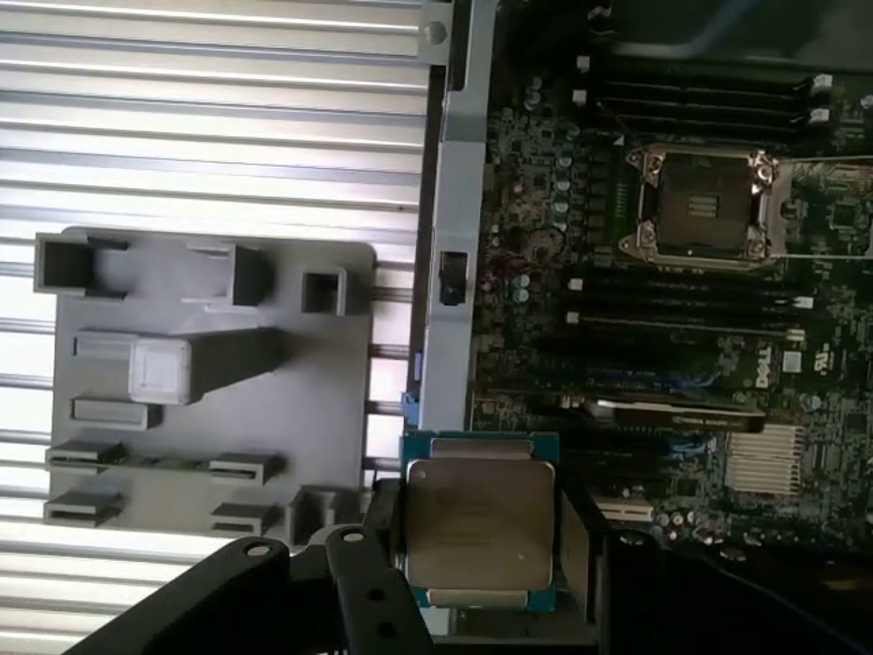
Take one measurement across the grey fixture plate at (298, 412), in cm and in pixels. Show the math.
True size ~ 21.6 cm
Edges: (55, 376), (366, 393)
Size in the image = sqrt((366 - 55)**2 + (393 - 376)**2) = 311 px
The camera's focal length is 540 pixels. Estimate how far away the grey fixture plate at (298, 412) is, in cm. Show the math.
Distance from the camera = focal length * true size / size in the image = 540 * 21.6 / 311 = 37.5 cm
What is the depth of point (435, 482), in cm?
15.5
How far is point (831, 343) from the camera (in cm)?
34.8
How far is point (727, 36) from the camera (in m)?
0.312
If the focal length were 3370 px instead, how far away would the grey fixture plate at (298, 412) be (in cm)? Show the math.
Distance from the camera = focal length * true size / size in the image = 3370 * 21.6 / 311 = 234.1 cm
